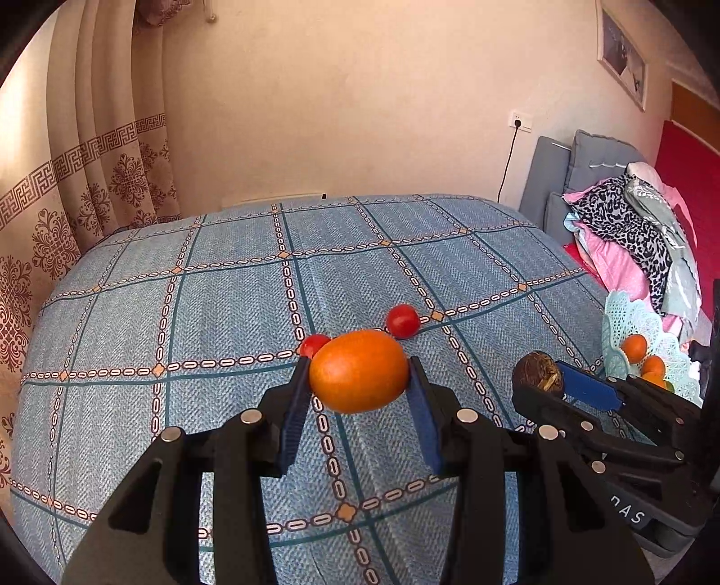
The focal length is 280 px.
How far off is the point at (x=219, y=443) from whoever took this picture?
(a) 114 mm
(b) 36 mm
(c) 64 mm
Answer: c
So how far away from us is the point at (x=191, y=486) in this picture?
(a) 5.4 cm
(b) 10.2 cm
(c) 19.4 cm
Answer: a
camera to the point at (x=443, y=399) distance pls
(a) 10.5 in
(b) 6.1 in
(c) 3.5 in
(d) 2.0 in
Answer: c
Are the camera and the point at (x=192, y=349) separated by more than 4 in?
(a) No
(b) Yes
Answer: b
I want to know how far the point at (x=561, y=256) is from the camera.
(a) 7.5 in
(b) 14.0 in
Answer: b
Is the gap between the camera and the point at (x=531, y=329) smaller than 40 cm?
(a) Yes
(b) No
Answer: a
